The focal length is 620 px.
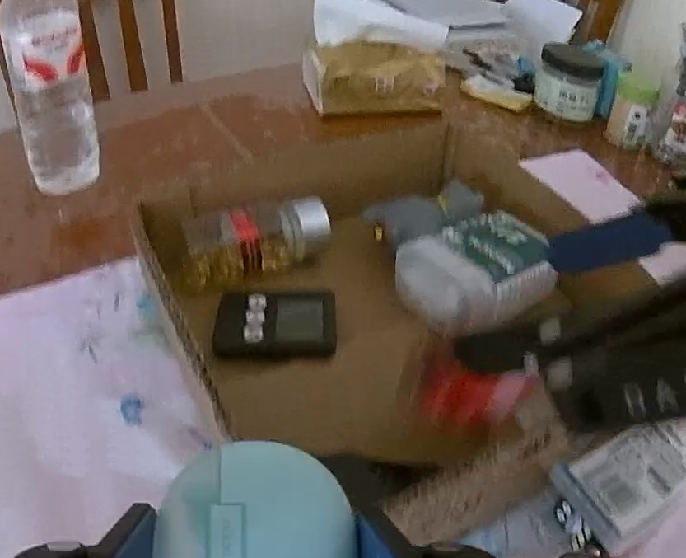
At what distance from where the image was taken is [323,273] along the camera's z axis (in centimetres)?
39.8

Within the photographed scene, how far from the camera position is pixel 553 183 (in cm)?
53.3

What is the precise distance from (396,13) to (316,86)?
110mm

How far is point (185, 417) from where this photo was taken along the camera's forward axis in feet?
1.044

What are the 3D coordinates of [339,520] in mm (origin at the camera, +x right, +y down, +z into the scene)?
(0, 54, 132)

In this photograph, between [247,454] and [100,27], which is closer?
[247,454]

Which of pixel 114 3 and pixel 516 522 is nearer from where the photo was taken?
pixel 516 522

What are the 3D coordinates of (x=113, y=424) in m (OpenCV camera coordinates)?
(-0.124, 0.077, 0.310)

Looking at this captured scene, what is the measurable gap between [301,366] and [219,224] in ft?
0.323

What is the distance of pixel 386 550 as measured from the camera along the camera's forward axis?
0.366 ft

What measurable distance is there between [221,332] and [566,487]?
7.85 inches

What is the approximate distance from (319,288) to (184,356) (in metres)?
0.125

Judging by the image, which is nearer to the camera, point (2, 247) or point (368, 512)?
point (368, 512)

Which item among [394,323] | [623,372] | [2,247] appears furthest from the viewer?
[2,247]

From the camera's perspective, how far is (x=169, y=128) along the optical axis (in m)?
0.574

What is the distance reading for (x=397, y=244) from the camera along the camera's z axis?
1.247 feet

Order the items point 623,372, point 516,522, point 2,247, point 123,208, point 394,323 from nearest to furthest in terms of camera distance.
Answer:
point 623,372
point 516,522
point 394,323
point 2,247
point 123,208

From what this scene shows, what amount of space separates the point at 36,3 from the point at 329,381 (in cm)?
34.8

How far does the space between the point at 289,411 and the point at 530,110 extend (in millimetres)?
495

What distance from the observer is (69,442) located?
0.978ft

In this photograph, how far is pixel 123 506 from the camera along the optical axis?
0.274 meters

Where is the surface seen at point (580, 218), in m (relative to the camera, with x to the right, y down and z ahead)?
(0.148, -0.041, 0.362)

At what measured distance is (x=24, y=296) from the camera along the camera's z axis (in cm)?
37.6
